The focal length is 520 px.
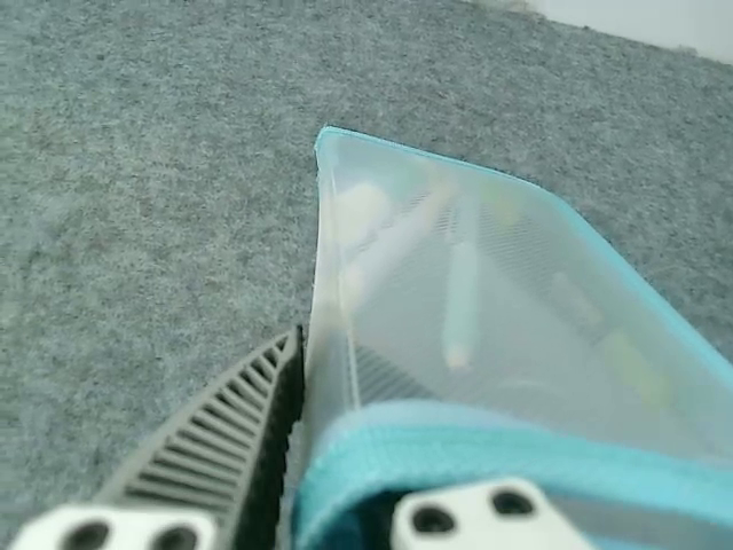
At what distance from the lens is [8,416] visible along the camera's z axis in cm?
20.3

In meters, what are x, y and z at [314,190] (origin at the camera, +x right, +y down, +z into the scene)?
(-0.029, -0.048, 0.286)

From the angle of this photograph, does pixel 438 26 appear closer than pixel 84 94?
No

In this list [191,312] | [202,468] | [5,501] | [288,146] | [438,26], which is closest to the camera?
[202,468]

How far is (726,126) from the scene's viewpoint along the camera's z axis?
14.36 inches

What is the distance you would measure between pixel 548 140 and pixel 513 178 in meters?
0.05

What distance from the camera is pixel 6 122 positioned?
286 mm

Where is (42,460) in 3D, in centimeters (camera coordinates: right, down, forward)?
(-12.2, 6.9, 19.6)

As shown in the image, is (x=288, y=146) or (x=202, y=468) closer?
(x=202, y=468)

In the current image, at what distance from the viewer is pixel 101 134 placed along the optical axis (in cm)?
29.1

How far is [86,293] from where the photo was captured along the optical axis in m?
0.23

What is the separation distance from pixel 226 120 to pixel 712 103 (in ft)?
1.14

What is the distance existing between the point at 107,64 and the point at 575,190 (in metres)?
0.30

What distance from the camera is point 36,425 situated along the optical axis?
7.96 inches

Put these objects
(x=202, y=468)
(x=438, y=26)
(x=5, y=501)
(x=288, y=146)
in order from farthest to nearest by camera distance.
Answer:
1. (x=438, y=26)
2. (x=288, y=146)
3. (x=5, y=501)
4. (x=202, y=468)

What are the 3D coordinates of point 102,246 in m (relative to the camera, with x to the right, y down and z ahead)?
(-0.127, -0.015, 0.250)

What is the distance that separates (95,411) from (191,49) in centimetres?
24.3

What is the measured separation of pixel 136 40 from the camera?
1.112 ft

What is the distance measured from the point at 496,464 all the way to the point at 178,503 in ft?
0.17

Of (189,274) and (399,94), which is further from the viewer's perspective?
(399,94)

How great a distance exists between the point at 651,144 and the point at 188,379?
0.32 metres

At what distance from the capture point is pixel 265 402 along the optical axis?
0.10 m

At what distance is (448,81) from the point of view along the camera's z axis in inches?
13.96
